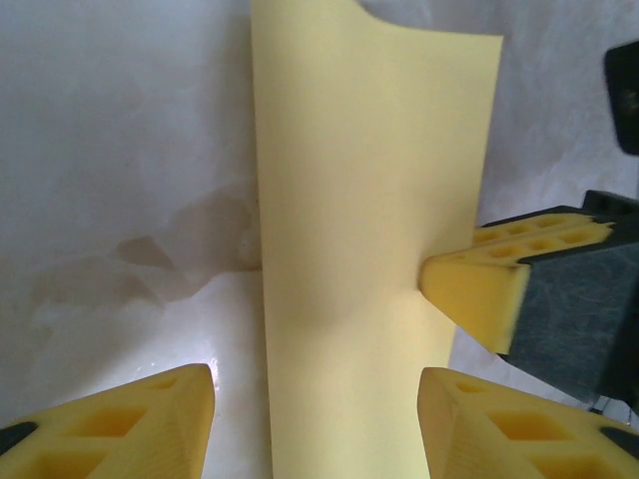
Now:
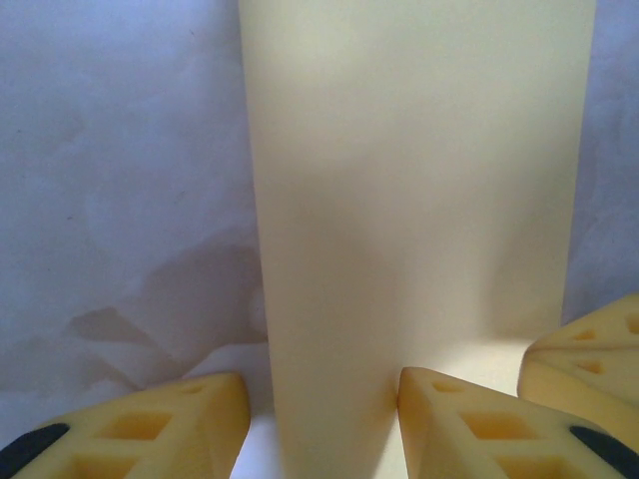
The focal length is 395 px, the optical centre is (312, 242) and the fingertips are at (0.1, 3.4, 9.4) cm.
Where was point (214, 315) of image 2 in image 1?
[217, 248]
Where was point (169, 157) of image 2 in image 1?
[195, 129]
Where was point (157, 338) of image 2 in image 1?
[177, 264]
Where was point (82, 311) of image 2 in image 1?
[127, 238]
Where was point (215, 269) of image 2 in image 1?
[219, 214]
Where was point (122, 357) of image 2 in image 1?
[151, 278]
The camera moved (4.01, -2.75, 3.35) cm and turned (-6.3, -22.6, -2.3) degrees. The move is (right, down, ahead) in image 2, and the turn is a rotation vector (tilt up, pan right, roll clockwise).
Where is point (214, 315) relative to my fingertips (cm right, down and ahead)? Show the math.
Same point in image 1: (217, 248)
Lens distortion: small
With the camera's turn undone = (217, 248) rotated by (6.3, 22.6, 2.3) degrees = (376, 204)
Shift in x = 376 - 214 = 162 px
Pixels from centre = 376 - 312 = 64 px
Depth = (focal length * move right - pixels from centre * move ahead) / shift = (395 * 4.01 - 64 * 3.35) / 162 = (1583.95 - 214.4) / 162 = 1369.55 / 162 = 8.5 cm
Right of the camera = (x - centre x) * depth / focal length = (214 - 312) * 8.5 / 395 = -2.1 cm
Down from the camera = (y - centre y) * depth / focal length = (315 - 242) * 8.5 / 395 = 1.6 cm
Offset = (right, down, depth) - fingertips = (-2.1, 1.6, 8.5) - (0.1, 3.4, 9.4) = (-2.2, -1.8, -0.9) cm
Would closing now pinch that exact spot? no
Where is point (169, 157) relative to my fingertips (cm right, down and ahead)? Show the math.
Same point in image 1: (195, 129)
Lens distortion: small
With the camera's turn undone = (195, 129) rotated by (6.3, 22.6, 2.3) degrees = (358, 83)
Shift in x = 358 - 169 = 189 px
Pixels from centre = 358 - 312 = 46 px
Depth = (focal length * move right - pixels from centre * move ahead) / shift = (395 * 4.01 - 46 * 3.35) / 189 = (1583.95 - 154.1) / 189 = 1429.85 / 189 = 7.6 cm
Right of the camera = (x - centre x) * depth / focal length = (169 - 312) * 7.6 / 395 = -2.8 cm
Down from the camera = (y - centre y) * depth / focal length = (157 - 242) * 7.6 / 395 = -1.6 cm
Offset = (right, down, depth) - fingertips = (-2.8, -1.6, 7.6) - (0.1, 3.4, 9.4) = (-2.9, -5.0, -1.8) cm
Would closing now pinch that exact spot? no
